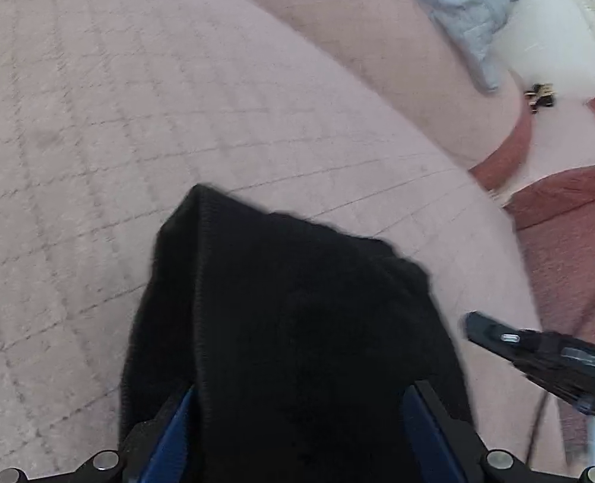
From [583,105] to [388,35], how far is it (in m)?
0.646

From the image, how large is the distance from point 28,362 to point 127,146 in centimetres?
13.5

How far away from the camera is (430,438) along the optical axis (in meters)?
0.080

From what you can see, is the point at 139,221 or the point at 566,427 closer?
the point at 139,221

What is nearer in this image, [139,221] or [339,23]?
[139,221]

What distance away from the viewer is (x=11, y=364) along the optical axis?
106 mm

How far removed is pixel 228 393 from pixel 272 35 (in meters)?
0.430

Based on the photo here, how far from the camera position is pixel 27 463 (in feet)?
0.294

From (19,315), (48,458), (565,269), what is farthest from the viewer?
(565,269)

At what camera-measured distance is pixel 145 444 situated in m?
0.074

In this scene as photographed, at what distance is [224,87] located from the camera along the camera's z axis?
0.949 ft

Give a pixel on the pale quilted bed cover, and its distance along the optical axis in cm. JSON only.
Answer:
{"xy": [9, 158], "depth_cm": 14.4}

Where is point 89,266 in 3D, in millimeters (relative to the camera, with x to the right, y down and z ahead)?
(-97, 9, 151)

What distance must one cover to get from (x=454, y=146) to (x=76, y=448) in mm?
704

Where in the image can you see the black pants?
(295,366)

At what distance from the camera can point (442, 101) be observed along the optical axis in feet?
1.892

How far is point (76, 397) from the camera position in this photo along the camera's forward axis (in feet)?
0.387

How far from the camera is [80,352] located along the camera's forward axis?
129 millimetres

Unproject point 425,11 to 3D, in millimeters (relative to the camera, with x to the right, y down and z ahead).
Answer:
(200, -379, 481)
